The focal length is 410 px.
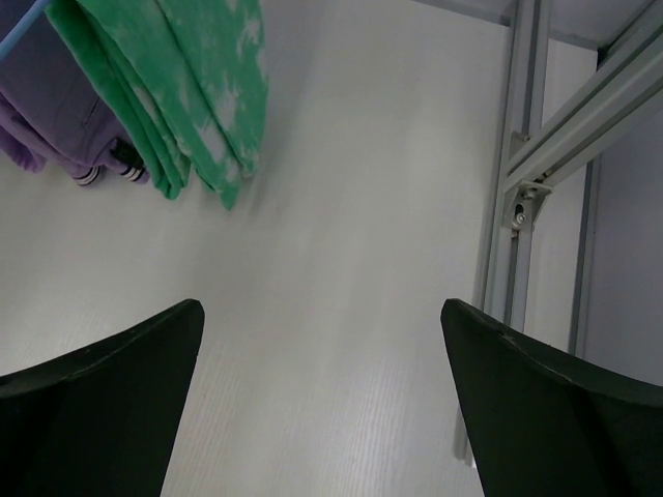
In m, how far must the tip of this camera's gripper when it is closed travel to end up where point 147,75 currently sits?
0.197

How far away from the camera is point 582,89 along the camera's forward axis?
332 millimetres

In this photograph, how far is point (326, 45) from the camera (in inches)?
21.06

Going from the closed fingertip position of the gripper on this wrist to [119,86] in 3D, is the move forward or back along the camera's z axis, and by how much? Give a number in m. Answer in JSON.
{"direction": "forward", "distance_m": 0.112}

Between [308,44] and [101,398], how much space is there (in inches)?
21.45

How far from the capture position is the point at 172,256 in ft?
1.469

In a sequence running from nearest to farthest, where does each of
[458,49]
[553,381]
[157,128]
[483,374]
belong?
[553,381], [483,374], [157,128], [458,49]

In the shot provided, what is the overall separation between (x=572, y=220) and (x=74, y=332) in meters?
0.585

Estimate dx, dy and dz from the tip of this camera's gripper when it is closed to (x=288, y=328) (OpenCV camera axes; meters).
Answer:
(-0.042, 0.062, 0.287)

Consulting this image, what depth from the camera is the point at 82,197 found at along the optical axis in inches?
18.04

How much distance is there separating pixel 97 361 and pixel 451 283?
0.421m

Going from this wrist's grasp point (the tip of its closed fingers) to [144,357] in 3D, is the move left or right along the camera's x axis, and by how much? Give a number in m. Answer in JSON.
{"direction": "left", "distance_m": 0.043}

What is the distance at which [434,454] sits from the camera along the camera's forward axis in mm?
413

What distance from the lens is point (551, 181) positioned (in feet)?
1.349

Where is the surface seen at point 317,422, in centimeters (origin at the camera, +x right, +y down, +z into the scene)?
(-1.4, 17.5, 41.3)

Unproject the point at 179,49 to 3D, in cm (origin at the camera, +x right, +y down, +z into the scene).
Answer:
(-10.3, -13.8, 27.3)

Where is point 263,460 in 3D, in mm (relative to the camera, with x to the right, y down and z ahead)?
(-67, 207, 400)

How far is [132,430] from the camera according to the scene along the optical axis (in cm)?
9.5

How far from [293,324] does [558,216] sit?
0.349m

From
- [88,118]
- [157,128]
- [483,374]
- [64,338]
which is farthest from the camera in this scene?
[64,338]

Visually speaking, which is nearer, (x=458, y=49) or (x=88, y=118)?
(x=88, y=118)

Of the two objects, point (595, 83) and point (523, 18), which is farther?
point (523, 18)

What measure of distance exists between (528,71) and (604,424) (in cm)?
55.2

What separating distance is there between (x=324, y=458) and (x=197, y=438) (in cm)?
12.9

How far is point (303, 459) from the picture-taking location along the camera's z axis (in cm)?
40.3

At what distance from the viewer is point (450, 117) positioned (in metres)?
0.519

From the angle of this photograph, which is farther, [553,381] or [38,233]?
[38,233]
